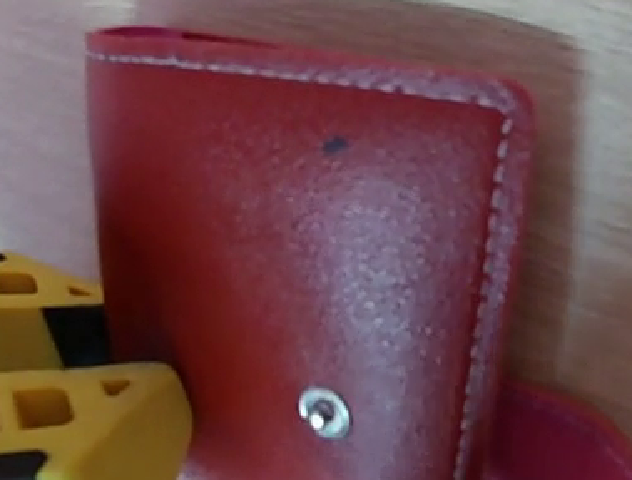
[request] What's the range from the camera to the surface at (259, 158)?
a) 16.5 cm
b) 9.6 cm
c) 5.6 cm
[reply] b
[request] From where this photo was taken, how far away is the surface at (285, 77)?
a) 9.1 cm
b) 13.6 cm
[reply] a
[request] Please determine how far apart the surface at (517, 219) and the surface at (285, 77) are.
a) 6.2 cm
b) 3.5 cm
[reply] b
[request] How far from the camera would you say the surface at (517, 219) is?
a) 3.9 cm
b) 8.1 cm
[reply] b
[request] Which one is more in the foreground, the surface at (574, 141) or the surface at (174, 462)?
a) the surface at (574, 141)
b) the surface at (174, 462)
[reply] a
